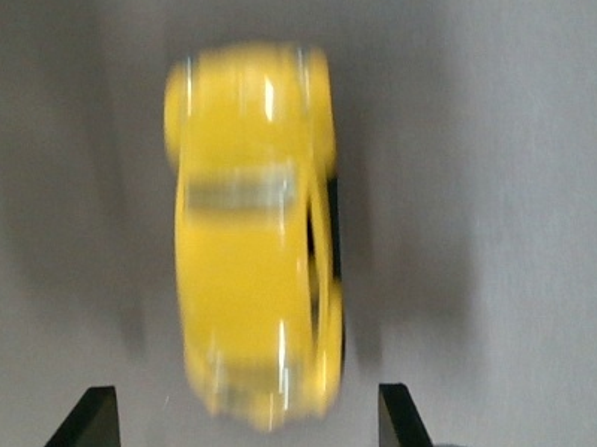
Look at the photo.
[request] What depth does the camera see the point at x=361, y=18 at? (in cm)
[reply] 16.0 centimeters
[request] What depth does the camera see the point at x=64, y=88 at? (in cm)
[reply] 17.3 centimeters
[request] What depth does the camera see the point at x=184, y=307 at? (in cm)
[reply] 14.3 centimeters
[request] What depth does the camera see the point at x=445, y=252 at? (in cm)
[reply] 16.9 centimeters
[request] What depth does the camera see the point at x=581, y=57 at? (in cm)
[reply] 15.5 centimeters
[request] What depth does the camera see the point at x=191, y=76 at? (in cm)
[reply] 14.2 centimeters
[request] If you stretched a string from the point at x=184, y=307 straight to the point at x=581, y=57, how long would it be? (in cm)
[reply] 12.5 centimeters
